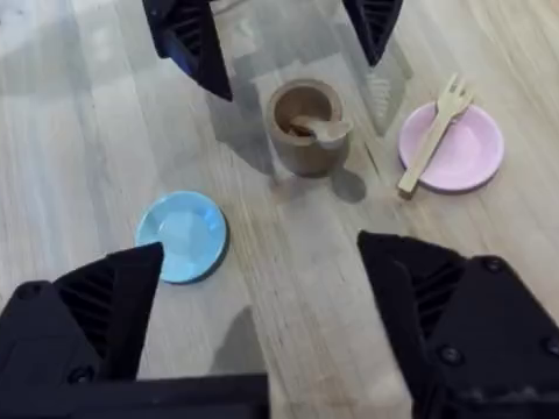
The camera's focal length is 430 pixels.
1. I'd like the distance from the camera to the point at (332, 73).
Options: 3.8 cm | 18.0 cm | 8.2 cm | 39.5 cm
39.5 cm
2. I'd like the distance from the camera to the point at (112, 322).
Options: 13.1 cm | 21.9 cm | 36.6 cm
13.1 cm
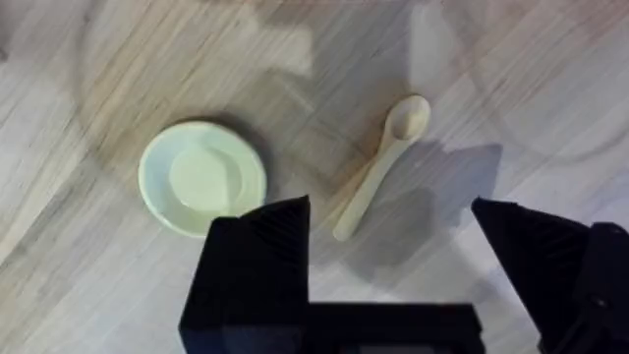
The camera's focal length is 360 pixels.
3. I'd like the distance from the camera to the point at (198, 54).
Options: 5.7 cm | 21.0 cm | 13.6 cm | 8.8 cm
21.0 cm
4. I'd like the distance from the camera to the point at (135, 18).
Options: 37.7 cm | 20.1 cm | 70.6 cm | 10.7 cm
20.1 cm
